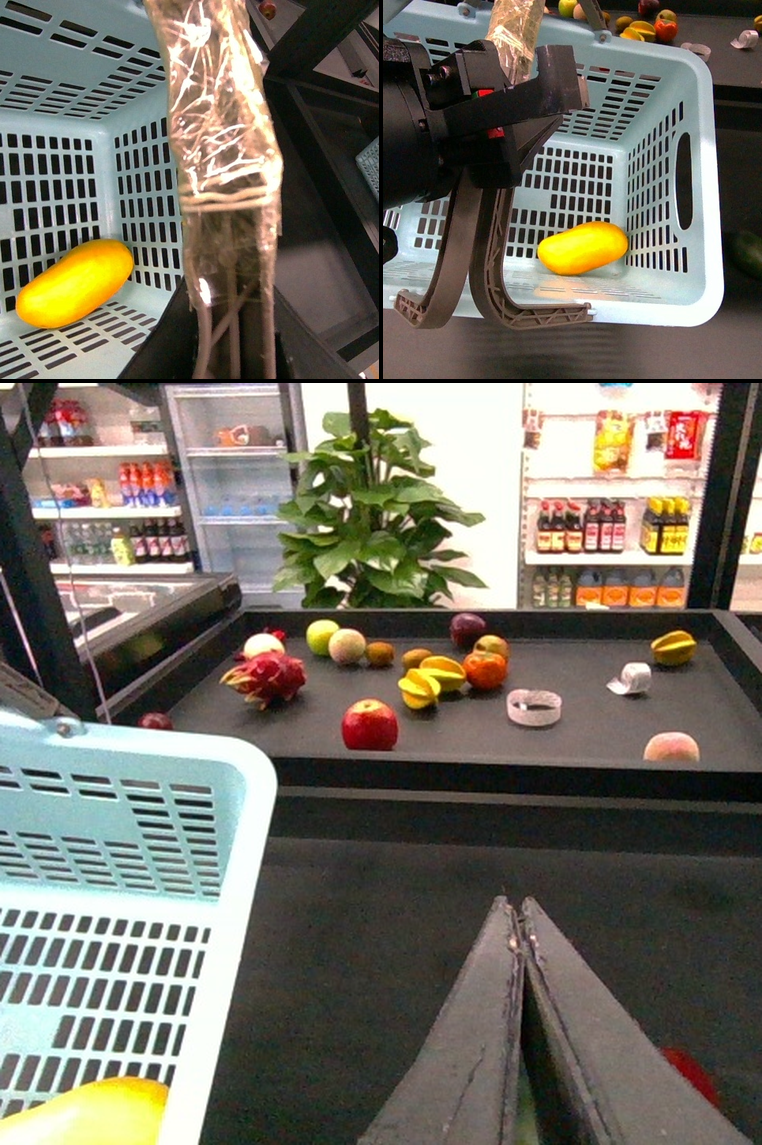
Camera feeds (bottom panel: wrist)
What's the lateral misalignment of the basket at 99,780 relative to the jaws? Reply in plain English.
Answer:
The sideways correction needed to align the end effector with the basket at 99,780 is 0.24 m to the left.
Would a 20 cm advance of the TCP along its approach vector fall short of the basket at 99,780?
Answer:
yes
